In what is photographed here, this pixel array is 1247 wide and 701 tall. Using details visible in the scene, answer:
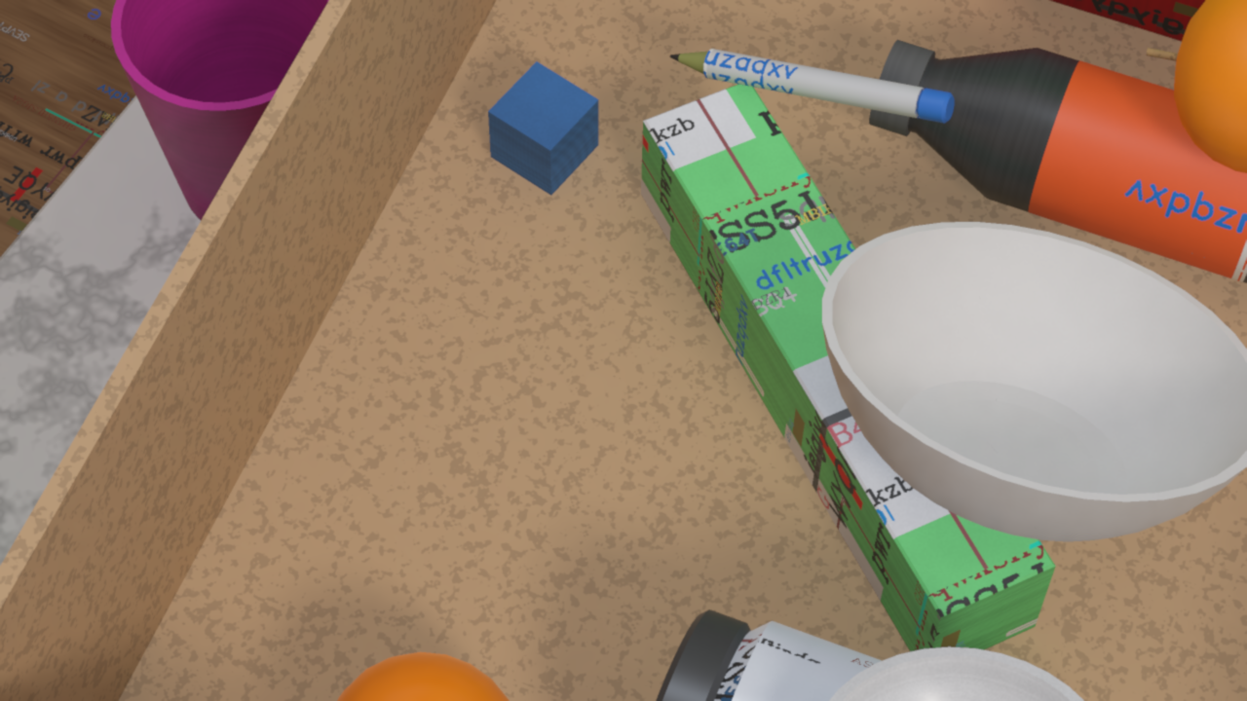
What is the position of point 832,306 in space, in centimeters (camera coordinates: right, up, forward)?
(6.0, 1.3, 75.2)

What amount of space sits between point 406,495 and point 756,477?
11.1cm

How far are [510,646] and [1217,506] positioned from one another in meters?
0.228

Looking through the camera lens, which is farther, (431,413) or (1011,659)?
(431,413)

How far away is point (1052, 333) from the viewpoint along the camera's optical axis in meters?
0.807

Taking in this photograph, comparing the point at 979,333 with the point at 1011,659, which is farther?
the point at 979,333

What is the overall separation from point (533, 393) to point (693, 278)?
67 millimetres

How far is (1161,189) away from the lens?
83.8cm

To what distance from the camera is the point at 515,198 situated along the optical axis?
0.887 m

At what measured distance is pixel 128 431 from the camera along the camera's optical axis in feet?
2.372

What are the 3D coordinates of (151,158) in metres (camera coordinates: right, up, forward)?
(-0.162, 0.066, 0.897)

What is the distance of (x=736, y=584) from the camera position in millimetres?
813

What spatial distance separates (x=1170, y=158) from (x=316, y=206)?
0.272 meters

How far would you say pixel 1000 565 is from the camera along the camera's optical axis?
768mm

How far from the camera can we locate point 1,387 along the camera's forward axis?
0.850 metres

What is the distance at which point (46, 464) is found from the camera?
0.835 metres

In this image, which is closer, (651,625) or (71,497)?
(71,497)
